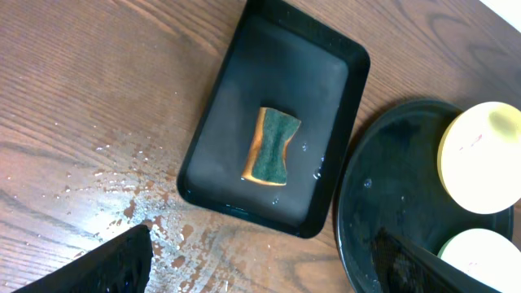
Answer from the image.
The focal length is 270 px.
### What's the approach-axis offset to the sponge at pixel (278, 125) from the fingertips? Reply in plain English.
Around 234 millimetres to go.

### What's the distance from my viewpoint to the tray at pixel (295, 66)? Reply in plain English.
Approximately 371 millimetres.

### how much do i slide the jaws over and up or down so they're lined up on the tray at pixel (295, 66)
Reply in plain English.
Just 46 millimetres right and 11 millimetres up.

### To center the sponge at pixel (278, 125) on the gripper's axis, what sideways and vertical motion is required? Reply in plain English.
Go 19 millimetres right and 48 millimetres down.

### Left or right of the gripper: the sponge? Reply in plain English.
right

